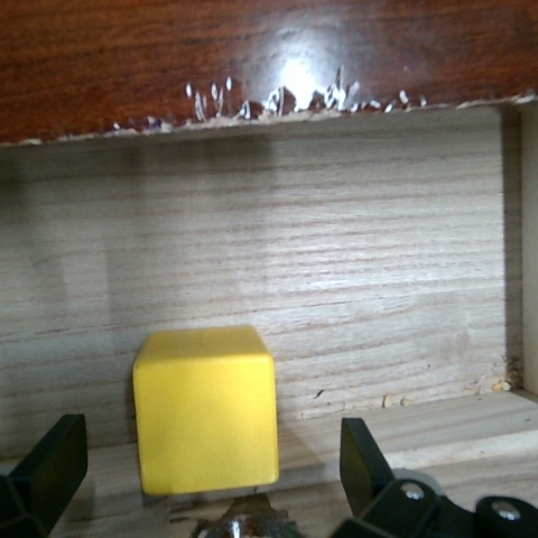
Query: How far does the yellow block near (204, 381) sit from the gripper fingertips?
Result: 23 millimetres in a straight line.
